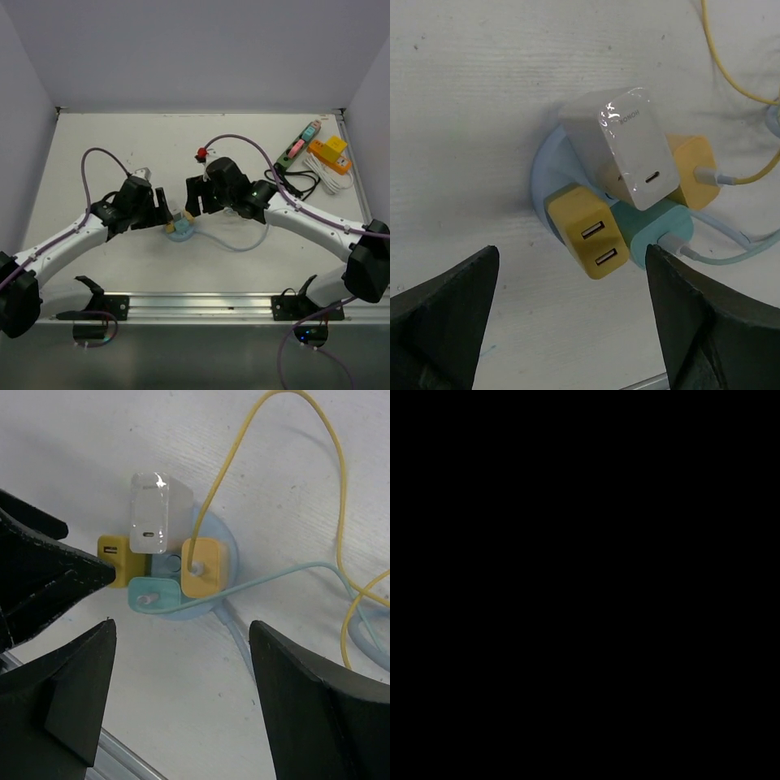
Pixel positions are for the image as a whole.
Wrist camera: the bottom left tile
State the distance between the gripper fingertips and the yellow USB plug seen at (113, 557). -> About 11.3 cm
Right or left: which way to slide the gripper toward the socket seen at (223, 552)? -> Right
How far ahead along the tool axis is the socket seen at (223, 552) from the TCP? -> About 8.9 cm
